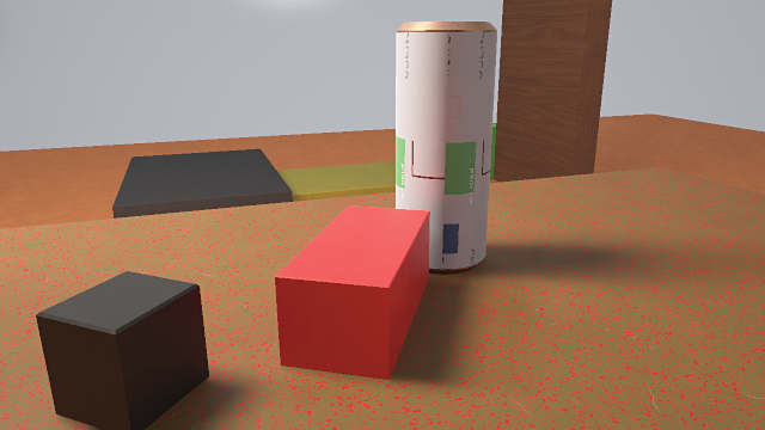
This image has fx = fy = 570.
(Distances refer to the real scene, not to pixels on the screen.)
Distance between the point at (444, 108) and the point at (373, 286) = 11.6 centimeters
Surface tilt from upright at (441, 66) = 0 degrees
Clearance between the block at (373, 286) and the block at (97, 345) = 2.8 centimeters
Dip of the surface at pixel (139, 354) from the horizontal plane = 90 degrees
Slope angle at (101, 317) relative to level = 0 degrees
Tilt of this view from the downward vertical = 73 degrees
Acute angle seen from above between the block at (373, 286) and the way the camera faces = 13 degrees
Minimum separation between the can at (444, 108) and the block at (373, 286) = 0.5 centimeters
